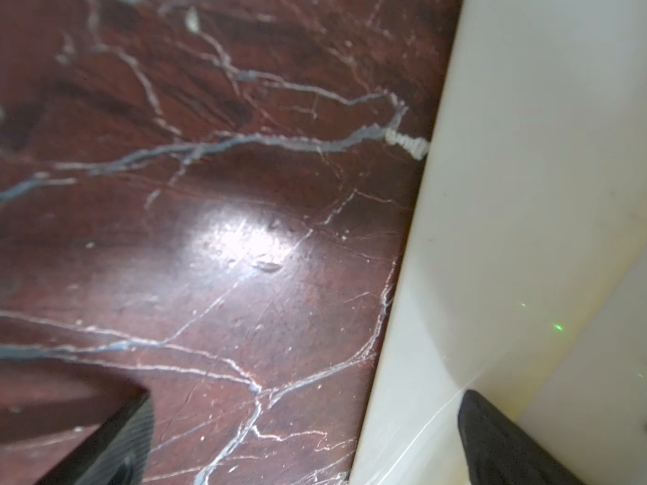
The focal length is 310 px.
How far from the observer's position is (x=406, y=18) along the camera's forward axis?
7.2 centimetres

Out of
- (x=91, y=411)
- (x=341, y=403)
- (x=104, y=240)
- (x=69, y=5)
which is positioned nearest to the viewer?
(x=69, y=5)

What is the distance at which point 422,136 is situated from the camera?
95 millimetres

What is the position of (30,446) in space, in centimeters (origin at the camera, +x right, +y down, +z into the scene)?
(-8.0, 5.2, 8.1)

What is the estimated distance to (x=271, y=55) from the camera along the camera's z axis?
0.06m

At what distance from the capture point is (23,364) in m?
0.07

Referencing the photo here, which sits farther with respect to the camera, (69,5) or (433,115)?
(433,115)

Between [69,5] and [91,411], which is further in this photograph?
[91,411]

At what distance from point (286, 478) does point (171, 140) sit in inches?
7.33

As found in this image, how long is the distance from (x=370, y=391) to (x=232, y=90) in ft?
0.53

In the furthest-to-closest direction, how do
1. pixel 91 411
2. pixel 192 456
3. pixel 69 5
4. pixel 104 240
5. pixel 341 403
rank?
pixel 341 403 > pixel 192 456 > pixel 91 411 > pixel 104 240 > pixel 69 5

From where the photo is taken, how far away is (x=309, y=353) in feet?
0.41

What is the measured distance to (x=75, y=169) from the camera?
5.5 cm

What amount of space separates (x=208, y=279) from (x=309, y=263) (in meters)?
0.03

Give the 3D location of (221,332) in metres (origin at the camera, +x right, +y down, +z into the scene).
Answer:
(-0.032, 0.026, 0.095)

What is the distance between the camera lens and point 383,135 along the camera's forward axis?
8.7 cm

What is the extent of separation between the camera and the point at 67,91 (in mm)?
48

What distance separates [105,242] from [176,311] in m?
0.03

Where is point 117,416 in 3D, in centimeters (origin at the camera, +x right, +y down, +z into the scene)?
(-5.4, 4.2, 7.9)

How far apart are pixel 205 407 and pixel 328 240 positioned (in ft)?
0.23

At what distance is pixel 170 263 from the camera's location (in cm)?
7.4

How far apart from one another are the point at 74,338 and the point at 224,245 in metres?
0.04

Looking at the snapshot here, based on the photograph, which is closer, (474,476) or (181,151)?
(181,151)
